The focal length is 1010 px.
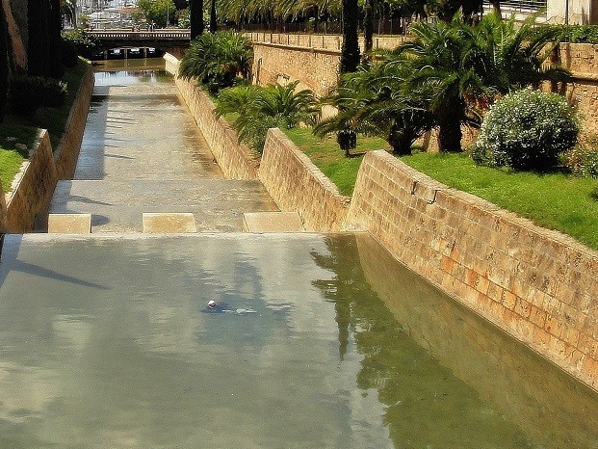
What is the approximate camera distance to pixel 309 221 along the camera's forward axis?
20.5 meters

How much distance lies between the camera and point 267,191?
24665 millimetres

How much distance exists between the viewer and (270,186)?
24620 millimetres

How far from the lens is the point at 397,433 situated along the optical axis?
10349 mm

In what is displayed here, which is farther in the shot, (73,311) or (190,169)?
(190,169)

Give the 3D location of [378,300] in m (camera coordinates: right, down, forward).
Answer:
(1.11, 1.06, 14.60)

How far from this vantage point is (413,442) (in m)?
10.2

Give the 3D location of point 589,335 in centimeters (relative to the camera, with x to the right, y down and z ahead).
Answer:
(303, 116, 1111)

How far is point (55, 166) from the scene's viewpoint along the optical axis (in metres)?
25.8

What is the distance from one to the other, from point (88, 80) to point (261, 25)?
16.1 meters

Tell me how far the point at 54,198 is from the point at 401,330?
1178cm

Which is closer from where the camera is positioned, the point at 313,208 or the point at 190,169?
the point at 313,208

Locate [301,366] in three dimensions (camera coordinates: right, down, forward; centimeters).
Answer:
(2, 164, 1191)

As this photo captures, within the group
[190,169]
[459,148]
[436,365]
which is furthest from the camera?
[190,169]

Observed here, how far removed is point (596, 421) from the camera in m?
10.4

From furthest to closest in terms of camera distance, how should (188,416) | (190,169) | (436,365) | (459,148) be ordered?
(190,169)
(459,148)
(436,365)
(188,416)

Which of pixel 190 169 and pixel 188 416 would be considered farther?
pixel 190 169

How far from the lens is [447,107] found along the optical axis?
1871 centimetres

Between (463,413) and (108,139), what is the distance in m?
27.8

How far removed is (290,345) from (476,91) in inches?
288

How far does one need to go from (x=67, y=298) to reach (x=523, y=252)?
614 centimetres

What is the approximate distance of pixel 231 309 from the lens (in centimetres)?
1374

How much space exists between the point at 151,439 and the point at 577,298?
4.88 m
